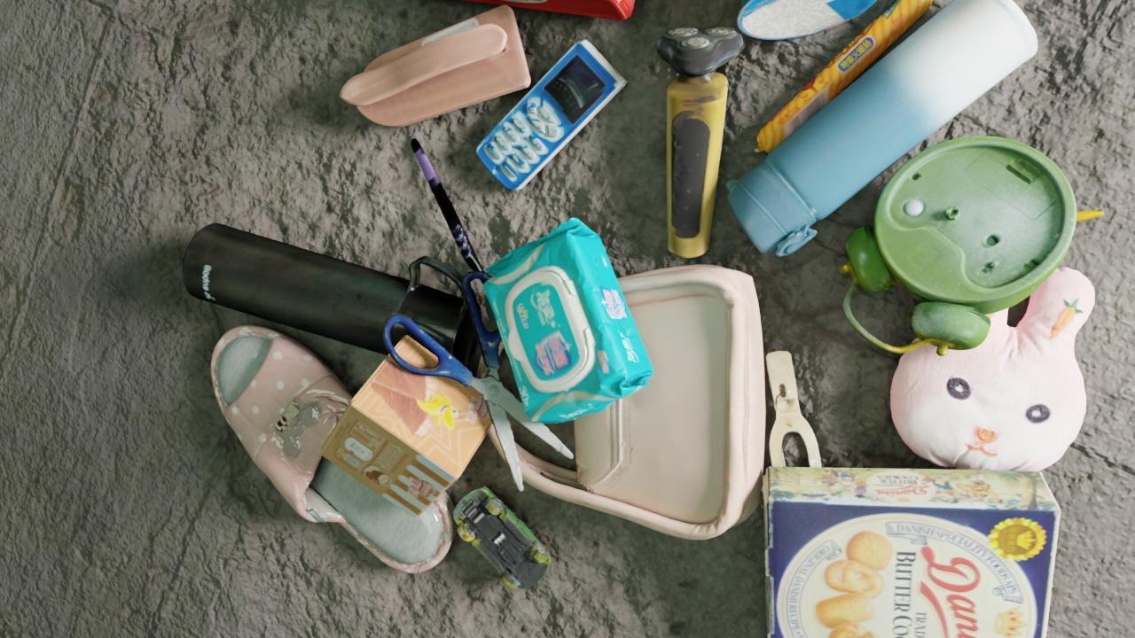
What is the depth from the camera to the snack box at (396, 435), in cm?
63.0
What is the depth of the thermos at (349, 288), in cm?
67.0
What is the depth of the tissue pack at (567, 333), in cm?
57.5
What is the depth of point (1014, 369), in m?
0.539
